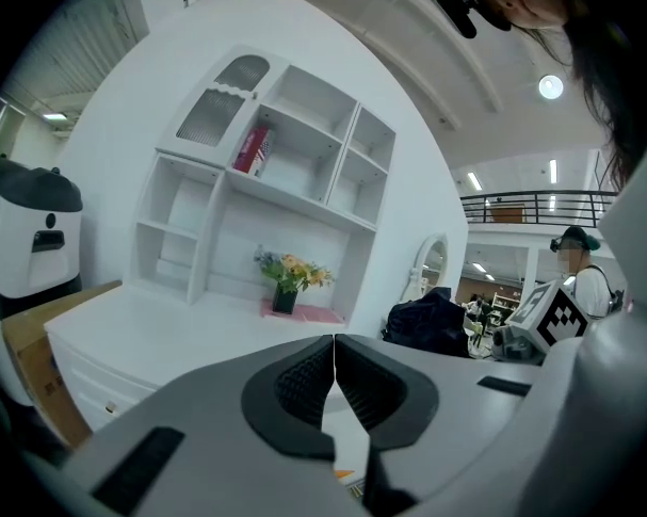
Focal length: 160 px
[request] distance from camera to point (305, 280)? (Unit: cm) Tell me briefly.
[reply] Point (305, 280) sits about 62.4 cm away.
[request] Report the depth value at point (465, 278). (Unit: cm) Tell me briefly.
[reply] Estimated at 471.2 cm.
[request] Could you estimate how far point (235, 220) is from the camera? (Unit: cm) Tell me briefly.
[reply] Its depth is about 72.4 cm.
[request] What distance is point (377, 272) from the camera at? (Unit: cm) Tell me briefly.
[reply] Looks like 111.2 cm.
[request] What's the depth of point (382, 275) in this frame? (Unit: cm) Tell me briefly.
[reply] 113.8 cm.
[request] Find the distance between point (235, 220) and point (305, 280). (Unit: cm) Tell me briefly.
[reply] The distance is about 46.6 cm.
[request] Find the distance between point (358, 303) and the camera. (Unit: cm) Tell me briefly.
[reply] 78.2 cm.
